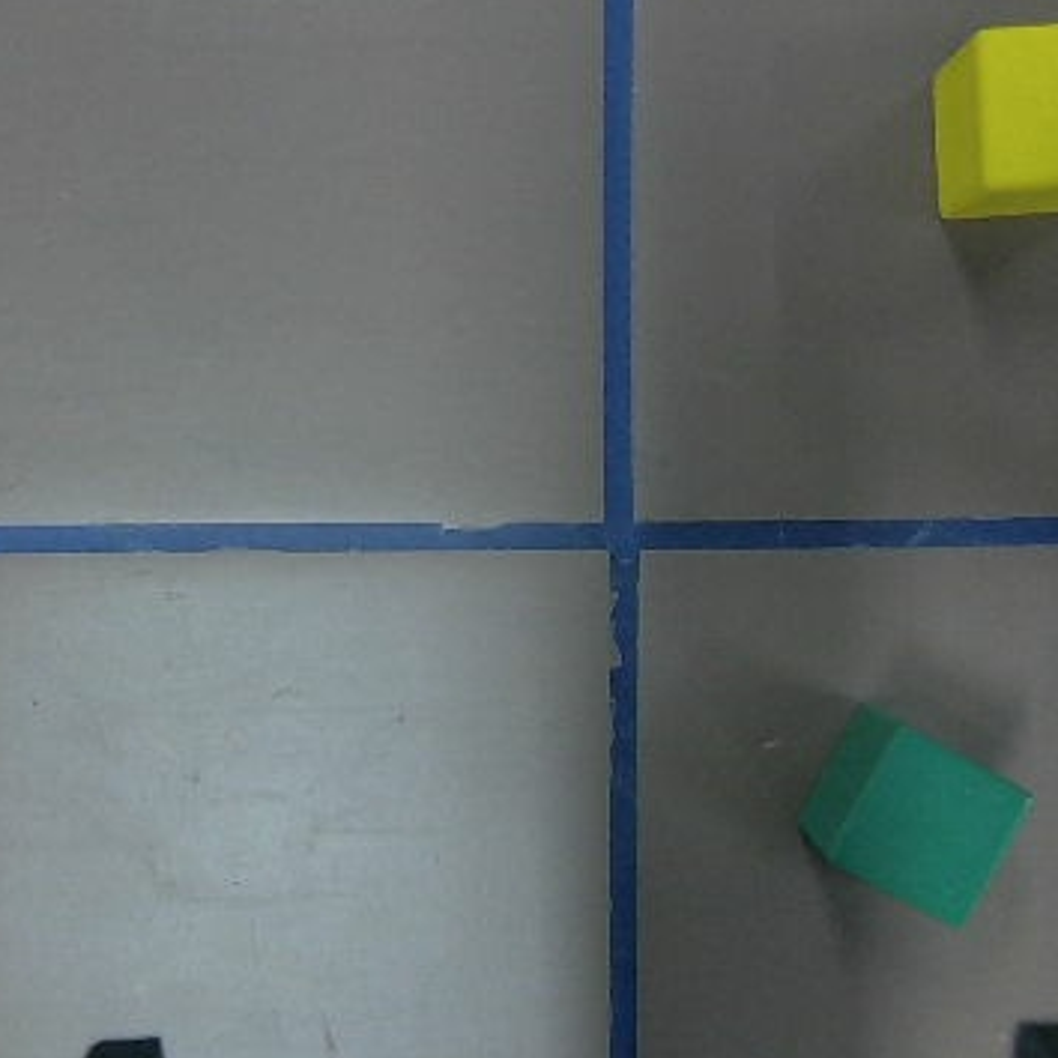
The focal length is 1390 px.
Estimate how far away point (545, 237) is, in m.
0.477
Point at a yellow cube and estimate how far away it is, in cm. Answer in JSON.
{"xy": [1038, 103], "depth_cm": 42.2}
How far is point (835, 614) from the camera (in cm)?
48.3
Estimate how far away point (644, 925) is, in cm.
49.2
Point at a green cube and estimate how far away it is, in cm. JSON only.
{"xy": [904, 814], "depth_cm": 43.5}
